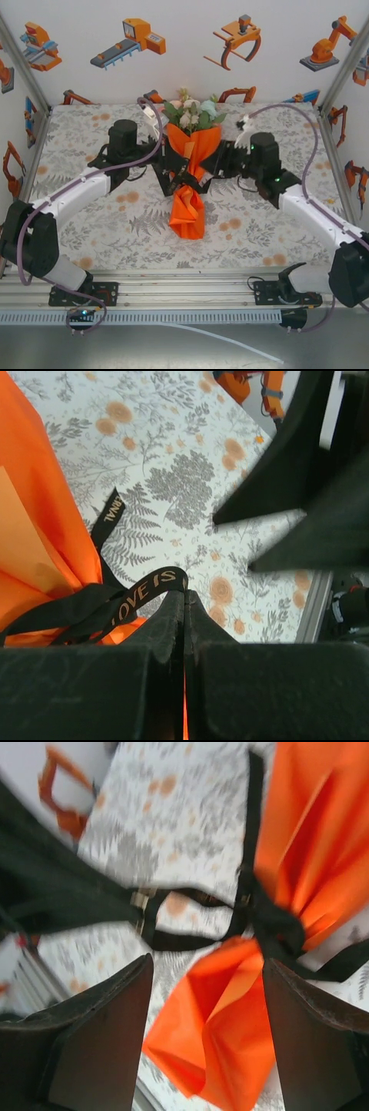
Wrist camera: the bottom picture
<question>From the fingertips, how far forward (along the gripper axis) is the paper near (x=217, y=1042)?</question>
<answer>Still 16mm.</answer>
